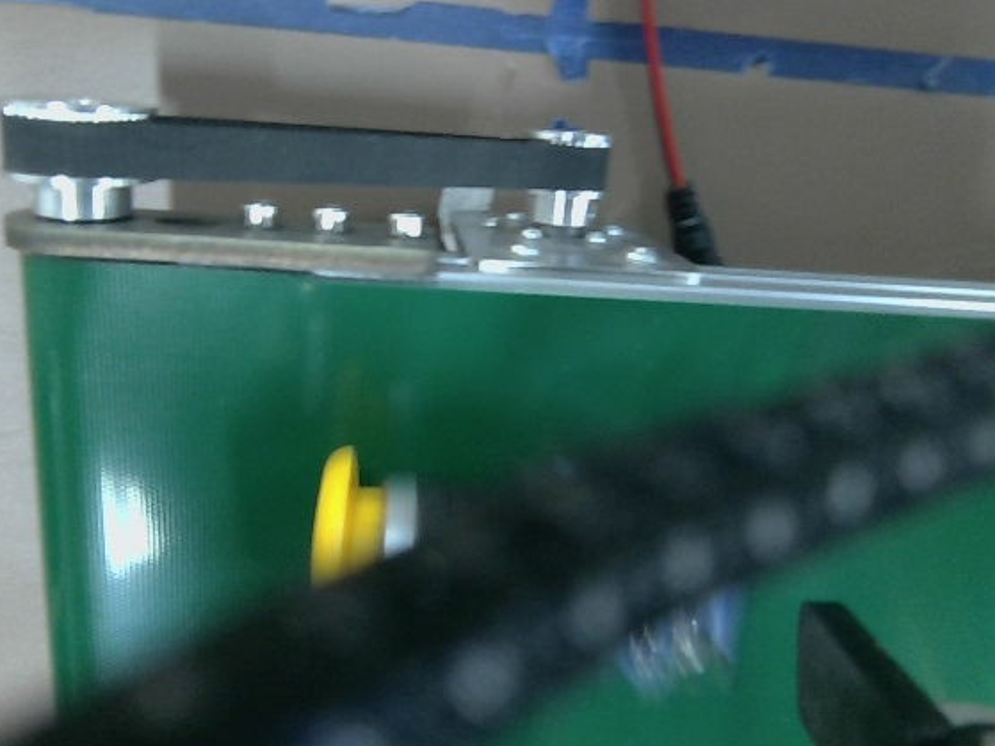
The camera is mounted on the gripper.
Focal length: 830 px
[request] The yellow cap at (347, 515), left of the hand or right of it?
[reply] left
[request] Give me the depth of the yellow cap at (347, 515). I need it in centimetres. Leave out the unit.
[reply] 16.0
